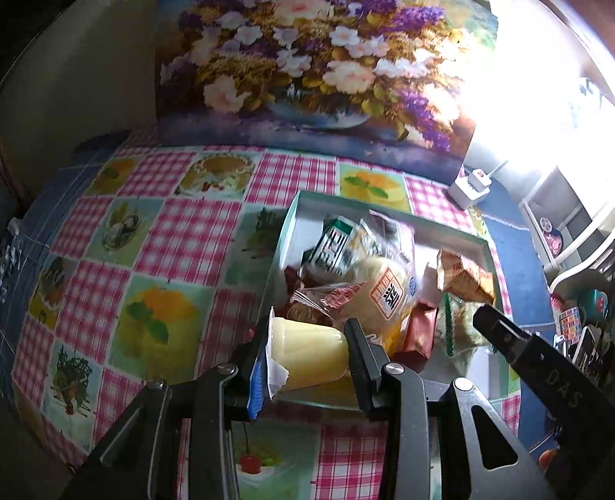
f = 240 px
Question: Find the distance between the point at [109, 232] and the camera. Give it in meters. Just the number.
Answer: 0.260

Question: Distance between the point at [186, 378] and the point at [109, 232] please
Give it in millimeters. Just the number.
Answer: 250

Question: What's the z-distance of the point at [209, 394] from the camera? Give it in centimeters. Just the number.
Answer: 6.3

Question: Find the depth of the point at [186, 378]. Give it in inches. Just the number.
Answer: 7.4

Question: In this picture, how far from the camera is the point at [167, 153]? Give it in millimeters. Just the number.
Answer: 355

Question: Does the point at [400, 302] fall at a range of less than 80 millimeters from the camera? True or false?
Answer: False.

